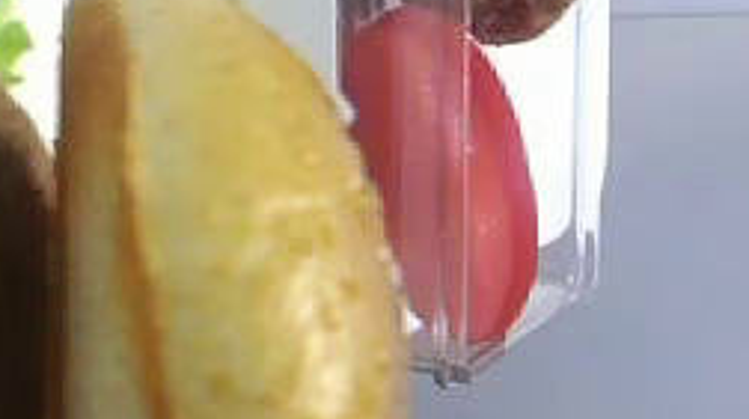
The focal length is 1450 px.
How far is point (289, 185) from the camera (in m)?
0.110
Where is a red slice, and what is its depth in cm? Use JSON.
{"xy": [459, 191], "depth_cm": 31.4}
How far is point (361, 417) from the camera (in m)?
0.107
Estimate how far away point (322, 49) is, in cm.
30.5
